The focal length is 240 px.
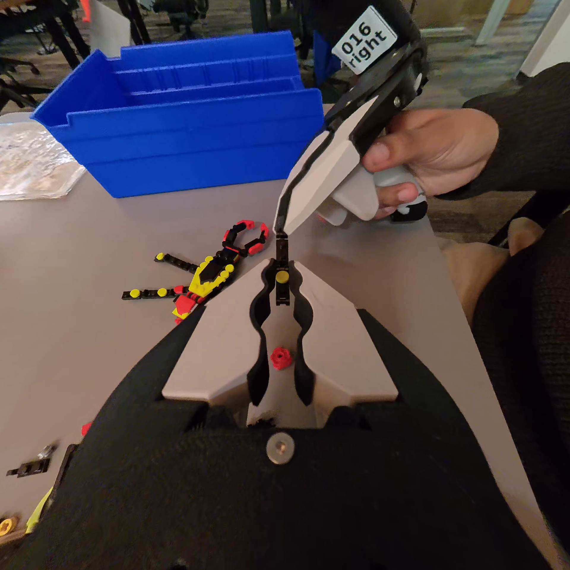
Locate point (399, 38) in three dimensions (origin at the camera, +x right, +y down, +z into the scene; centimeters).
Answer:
(8.1, -17.6, 17.0)

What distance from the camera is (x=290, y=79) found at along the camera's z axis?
380 millimetres

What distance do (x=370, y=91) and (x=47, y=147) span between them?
0.518 meters

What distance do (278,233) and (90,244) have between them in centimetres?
25.4

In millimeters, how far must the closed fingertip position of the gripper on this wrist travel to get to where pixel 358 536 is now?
127

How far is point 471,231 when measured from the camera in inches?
47.60

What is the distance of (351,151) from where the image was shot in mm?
142

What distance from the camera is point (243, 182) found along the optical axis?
321 mm

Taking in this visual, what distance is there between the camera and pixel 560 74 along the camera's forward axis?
19.4 cm

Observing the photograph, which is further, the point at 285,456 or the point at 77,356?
the point at 77,356

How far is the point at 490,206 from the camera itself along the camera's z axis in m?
1.297

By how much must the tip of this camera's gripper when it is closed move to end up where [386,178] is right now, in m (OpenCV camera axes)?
(0.082, -0.072, 0.041)

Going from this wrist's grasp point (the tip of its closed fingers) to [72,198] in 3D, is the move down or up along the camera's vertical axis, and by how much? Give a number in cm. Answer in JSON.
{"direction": "up", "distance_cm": 10.4}

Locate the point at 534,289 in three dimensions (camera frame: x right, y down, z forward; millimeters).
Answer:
(197, 3, 189)

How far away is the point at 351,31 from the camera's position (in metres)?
0.173

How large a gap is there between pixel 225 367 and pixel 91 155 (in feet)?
1.057

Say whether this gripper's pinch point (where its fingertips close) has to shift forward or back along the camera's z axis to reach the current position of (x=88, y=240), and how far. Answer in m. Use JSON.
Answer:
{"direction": "forward", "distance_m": 0.128}

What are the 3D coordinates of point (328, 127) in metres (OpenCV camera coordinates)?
(0.035, -0.128, 0.195)

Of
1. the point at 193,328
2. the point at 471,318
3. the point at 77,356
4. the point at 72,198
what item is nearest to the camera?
the point at 193,328

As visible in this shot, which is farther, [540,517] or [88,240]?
[88,240]

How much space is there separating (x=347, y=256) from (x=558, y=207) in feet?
1.195

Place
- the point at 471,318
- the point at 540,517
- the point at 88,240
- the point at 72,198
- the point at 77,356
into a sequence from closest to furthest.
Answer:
the point at 540,517, the point at 77,356, the point at 471,318, the point at 88,240, the point at 72,198

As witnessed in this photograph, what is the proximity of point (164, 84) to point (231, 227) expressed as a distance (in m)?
0.289

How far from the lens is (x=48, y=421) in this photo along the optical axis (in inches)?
7.05

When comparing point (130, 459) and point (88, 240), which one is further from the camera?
point (88, 240)

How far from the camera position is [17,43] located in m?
3.214
